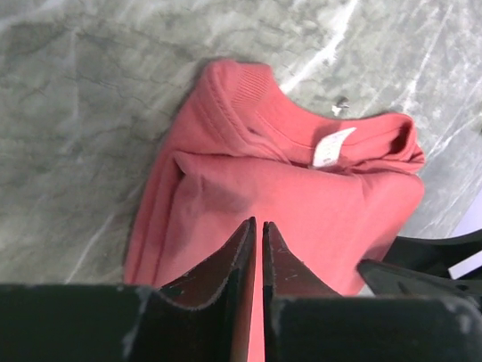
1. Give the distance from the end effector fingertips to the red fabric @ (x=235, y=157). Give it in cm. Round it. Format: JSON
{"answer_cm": 4}
